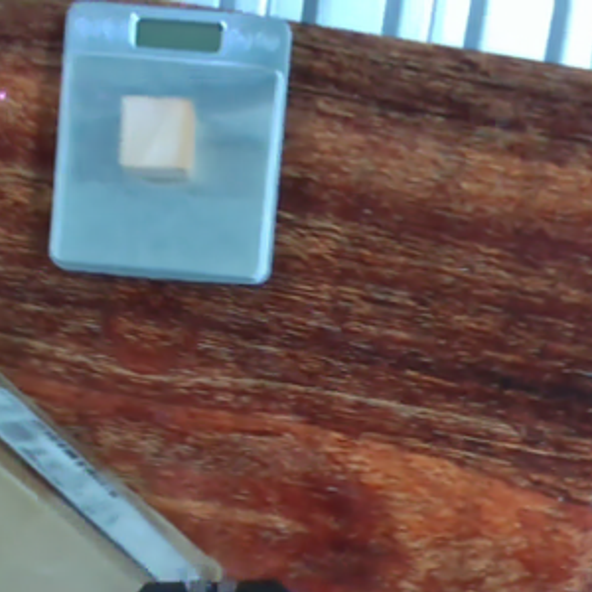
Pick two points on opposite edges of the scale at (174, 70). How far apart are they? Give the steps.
True size ≈ 10.8 cm
Edge pixels: (59, 134), (281, 152)
Size in pixels = √((281 - 59)² + (152 - 134)²) = 223 px
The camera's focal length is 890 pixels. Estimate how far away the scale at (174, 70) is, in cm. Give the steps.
Depth = focal length · true size / size in pixels = 890 · 10.8 / 223 = 43.1 cm
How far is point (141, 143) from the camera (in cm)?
39.6
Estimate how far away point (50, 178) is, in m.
0.45
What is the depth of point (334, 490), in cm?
44.9
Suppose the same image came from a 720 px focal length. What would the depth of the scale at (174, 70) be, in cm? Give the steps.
Depth = focal length · true size / size in pixels = 720 · 10.8 / 223 = 34.9 cm
